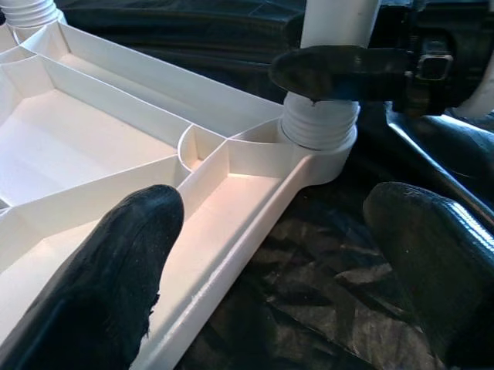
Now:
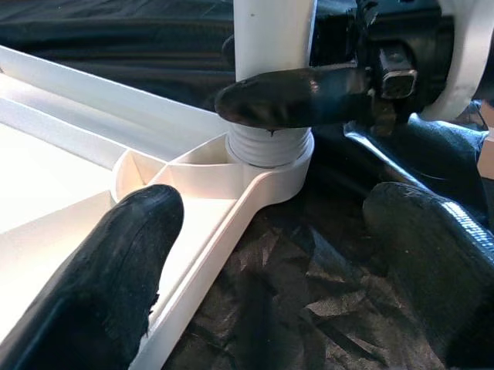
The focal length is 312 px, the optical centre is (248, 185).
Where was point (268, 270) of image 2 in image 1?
[306, 241]
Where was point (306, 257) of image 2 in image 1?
[341, 232]
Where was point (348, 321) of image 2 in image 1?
[378, 288]
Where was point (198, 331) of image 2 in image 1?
[245, 284]
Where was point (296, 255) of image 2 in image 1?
[332, 230]
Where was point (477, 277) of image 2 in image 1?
on the gripper
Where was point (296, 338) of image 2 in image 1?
[329, 298]
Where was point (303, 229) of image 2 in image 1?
[339, 209]
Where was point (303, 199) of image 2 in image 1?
[340, 183]
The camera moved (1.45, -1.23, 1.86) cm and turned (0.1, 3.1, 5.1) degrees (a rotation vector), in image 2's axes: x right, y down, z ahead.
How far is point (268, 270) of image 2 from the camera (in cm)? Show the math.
In image 1: (306, 241)
Lens distortion: small
Corrected for the turn = (306, 241) rotated by (-0.1, -3.1, -5.1) degrees = (293, 236)
Parallax in y = 236 - 270 = -34 px
Pixels from centre = 236 - 185 = 51 px
Depth = (focal length * move down - pixels from centre * move ahead) / parallax = (312 * (-1.23) - 51 * 1.86) / (-34) = (-383.76 - 94.86) / (-34) = -478.62 / (-34) = 14.1 cm
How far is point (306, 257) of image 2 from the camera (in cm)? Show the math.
In image 1: (341, 232)
Lens distortion: small
Corrected for the turn = (341, 232) rotated by (-0.1, -3.1, -5.1) degrees = (327, 224)
Parallax in y = 224 - 257 = -33 px
Pixels from centre = 224 - 185 = 39 px
Depth = (focal length * move down - pixels from centre * move ahead) / parallax = (312 * (-1.23) - 39 * 1.86) / (-33) = (-383.76 - 72.54) / (-33) = -456.3 / (-33) = 13.8 cm
